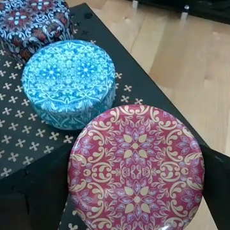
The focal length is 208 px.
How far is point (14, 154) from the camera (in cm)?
15.0
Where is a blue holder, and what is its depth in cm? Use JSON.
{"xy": [69, 82], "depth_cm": 13.5}
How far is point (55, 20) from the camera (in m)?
0.157
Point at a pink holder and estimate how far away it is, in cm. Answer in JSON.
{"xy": [136, 167], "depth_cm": 9.2}
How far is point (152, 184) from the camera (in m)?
0.091
